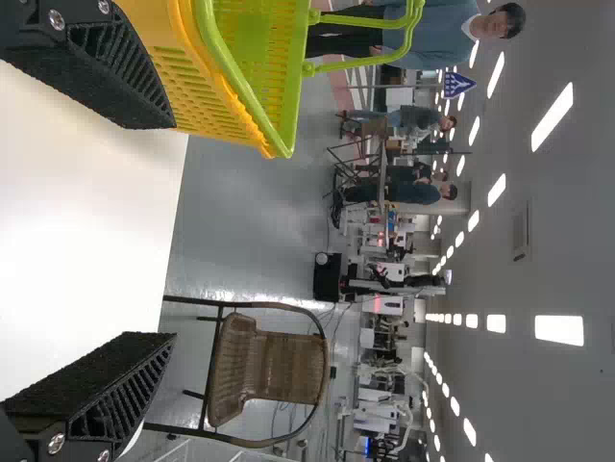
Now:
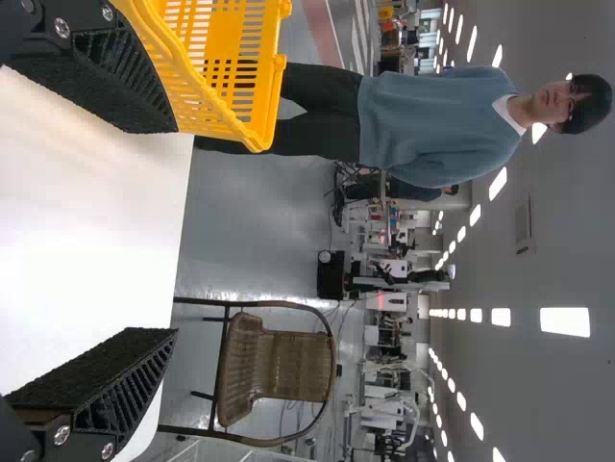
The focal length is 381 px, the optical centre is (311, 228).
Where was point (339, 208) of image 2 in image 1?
[338, 210]
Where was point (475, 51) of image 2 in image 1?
[477, 57]
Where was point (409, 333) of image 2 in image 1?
[405, 337]
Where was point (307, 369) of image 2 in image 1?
[300, 370]
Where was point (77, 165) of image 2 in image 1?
[67, 163]
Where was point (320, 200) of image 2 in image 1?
[319, 202]
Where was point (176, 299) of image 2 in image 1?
[169, 298]
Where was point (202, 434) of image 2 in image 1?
[192, 433]
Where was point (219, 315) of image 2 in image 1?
[212, 314]
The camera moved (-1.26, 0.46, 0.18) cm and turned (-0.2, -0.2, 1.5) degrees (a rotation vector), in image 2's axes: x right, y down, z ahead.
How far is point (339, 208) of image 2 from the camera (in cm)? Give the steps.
Match in image 1: (338, 210)
Lens distortion: small
Corrected for the turn = (338, 210) rotated by (0.2, 0.2, -1.5) degrees = (339, 208)
Parallax in x = 339 - 339 = 0 px, too small to triangulate
Estimated depth ≈ 562.1 cm
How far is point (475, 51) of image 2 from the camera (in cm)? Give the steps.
Match in image 1: (477, 57)
Lens distortion: small
Corrected for the turn = (477, 57) rotated by (0.2, 0.2, -1.5) degrees = (474, 51)
Parallax in x = 474 - 475 = -1 px, too small to triangulate
Estimated depth ≈ 712.9 cm
